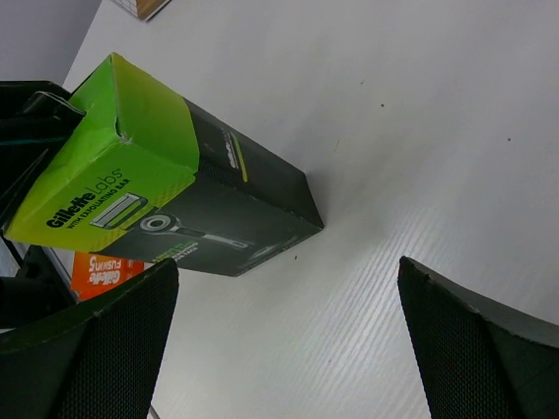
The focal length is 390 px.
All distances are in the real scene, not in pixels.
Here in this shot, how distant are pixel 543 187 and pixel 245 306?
23.5 centimetres

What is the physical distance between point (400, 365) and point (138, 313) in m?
0.196

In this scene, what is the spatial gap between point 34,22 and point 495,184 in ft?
2.310

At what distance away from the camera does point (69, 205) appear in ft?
0.608

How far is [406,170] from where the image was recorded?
0.274 meters

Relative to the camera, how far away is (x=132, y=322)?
0.108 m

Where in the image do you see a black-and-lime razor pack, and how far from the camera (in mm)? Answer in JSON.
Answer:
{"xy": [214, 210], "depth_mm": 231}

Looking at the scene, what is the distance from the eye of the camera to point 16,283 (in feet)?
1.558

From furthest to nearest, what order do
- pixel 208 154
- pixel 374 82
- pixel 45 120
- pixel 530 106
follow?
pixel 374 82, pixel 530 106, pixel 208 154, pixel 45 120

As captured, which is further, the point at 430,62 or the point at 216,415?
the point at 216,415

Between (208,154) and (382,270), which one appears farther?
(382,270)

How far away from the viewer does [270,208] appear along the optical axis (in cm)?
25.2

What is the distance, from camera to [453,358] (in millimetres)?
98

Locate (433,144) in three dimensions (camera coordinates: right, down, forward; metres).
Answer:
(0.108, -0.046, 0.267)

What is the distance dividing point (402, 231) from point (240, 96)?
8.54 inches

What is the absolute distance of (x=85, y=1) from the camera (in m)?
0.649

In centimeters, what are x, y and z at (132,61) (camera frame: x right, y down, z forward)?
(-19.6, -19.7, 52.0)

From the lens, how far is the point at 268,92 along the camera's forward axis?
1.206 ft
